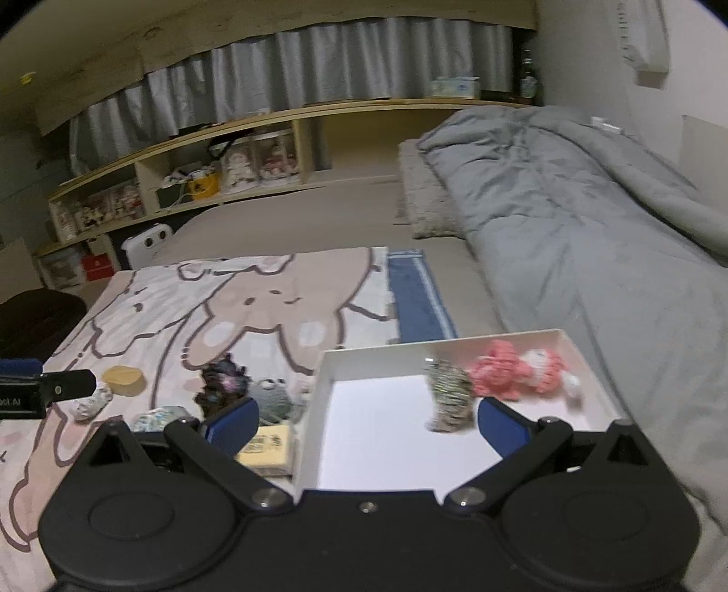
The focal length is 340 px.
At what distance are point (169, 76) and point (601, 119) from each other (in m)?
1.75

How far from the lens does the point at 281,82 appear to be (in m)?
1.17

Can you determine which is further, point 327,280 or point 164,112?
point 164,112

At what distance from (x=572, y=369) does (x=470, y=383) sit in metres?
0.14

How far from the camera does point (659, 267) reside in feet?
1.07

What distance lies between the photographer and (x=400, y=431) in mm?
354

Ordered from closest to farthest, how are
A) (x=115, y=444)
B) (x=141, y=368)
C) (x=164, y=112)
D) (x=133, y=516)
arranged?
(x=133, y=516) → (x=115, y=444) → (x=141, y=368) → (x=164, y=112)

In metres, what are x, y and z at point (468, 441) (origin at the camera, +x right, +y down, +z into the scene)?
(0.103, 0.136, 0.333)

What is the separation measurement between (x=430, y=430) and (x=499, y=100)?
1.24 m

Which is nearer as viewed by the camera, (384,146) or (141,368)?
(141,368)

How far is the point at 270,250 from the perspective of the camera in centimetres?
79.2

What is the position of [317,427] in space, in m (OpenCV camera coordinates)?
(-0.059, 0.122, 0.349)

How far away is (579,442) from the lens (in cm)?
7.4

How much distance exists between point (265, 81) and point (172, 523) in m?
1.58

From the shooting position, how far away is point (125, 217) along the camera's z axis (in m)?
1.21

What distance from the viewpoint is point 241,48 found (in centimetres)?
104.2

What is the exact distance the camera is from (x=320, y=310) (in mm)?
557

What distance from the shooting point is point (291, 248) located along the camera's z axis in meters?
0.80

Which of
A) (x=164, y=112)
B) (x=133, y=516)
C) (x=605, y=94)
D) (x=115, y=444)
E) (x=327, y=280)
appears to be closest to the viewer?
(x=133, y=516)

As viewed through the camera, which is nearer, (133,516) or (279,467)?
(133,516)

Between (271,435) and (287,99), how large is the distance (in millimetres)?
1406

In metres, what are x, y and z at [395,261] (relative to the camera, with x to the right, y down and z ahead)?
(0.045, -0.108, 0.675)

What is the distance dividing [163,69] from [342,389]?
167.5cm
